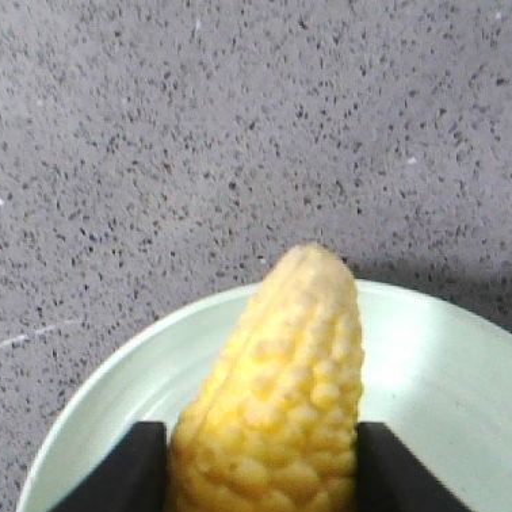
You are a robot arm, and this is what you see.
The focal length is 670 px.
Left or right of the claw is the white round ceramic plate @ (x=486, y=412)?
Right, judging by the image.

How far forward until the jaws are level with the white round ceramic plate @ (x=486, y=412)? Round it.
7 centimetres in the pointing direction.

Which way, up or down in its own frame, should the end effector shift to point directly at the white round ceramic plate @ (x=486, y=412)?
Shift down.

